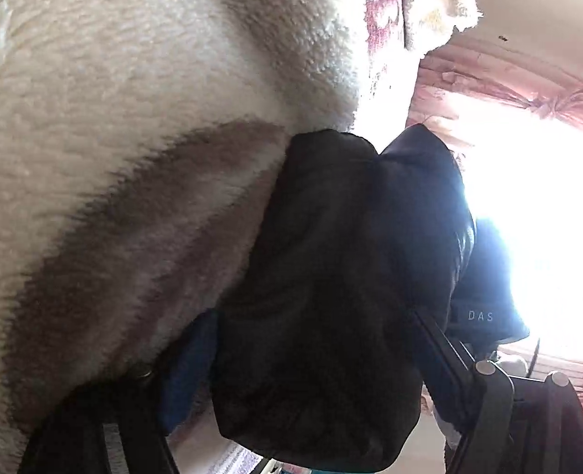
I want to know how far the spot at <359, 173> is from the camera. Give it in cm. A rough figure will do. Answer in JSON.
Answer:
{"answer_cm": 15}
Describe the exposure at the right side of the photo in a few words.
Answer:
Overexposed by bright light
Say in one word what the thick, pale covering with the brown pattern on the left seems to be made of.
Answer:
Fleece
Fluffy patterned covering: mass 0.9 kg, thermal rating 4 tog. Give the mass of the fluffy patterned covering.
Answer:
0.9 kg
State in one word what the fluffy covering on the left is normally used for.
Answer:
Warmth
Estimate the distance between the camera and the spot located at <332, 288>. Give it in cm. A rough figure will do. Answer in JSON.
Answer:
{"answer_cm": 13}
